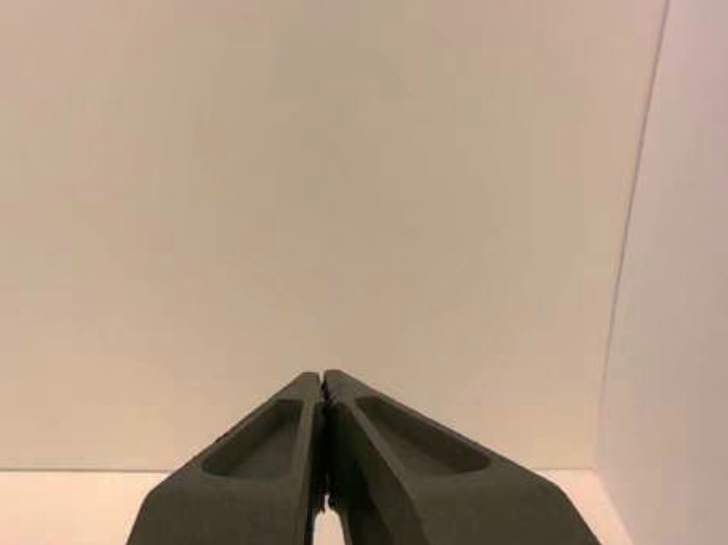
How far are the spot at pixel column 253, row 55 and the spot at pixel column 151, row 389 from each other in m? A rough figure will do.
0.32 metres.
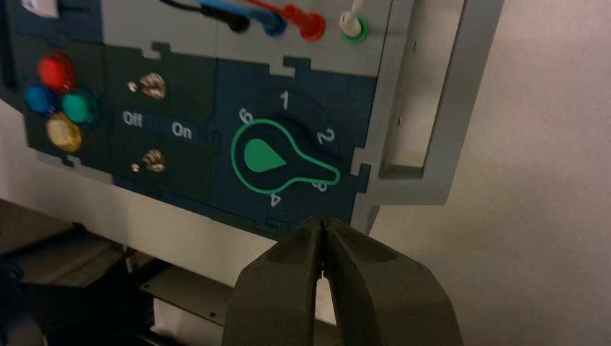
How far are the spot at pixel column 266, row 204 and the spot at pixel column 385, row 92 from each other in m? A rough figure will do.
0.10 metres.
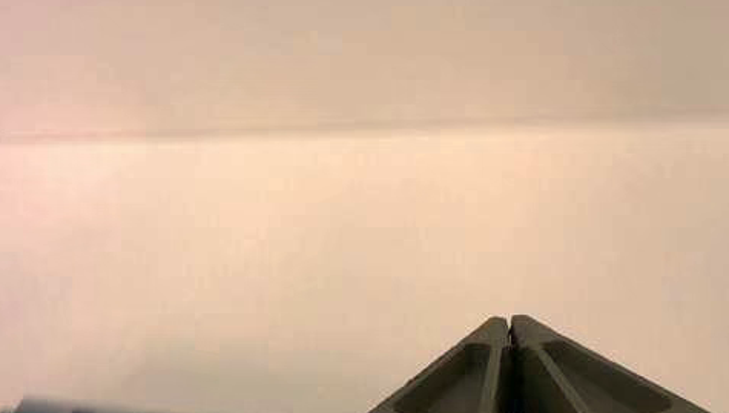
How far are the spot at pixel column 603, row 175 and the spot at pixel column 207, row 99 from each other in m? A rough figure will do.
0.43 metres.
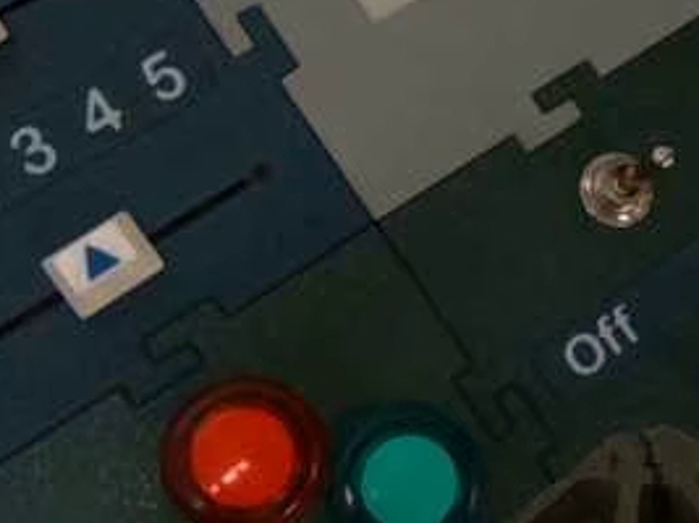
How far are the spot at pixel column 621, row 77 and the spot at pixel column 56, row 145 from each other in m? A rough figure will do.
0.12 metres.
